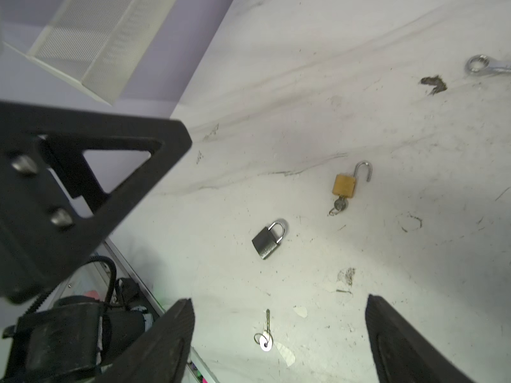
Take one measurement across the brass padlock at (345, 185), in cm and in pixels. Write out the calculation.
Real span ≈ 2.8 cm
Edges: (336, 177), (353, 192)
Span in the image = √((353 - 336)² + (192 - 177)²) = 23 px
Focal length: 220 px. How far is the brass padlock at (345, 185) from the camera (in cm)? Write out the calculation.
Distance = focal length · real span / span in the image = 220 · 2.8 / 23 = 26.8 cm
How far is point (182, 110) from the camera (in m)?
0.520
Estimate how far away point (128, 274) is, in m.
0.410
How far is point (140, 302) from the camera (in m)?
0.365
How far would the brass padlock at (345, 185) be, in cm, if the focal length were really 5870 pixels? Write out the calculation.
Distance = focal length · real span / span in the image = 5870 · 2.8 / 23 = 714.6 cm
